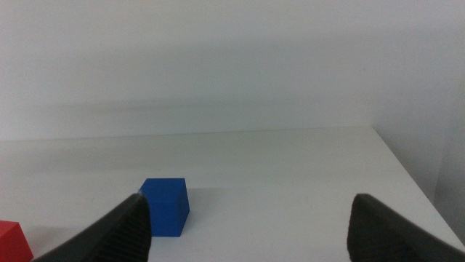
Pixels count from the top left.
1. Relative to where the hand is now, is the blue cube at pixel (165, 206) left or right?
Left.
2. How far across, left or right, is the red cube at pixel (13, 240) from the jaws?
Left 9.3 in.
3. how far do I still have to push forward to be even with the red cube at pixel (13, 240)
Approximately 7.1 in.
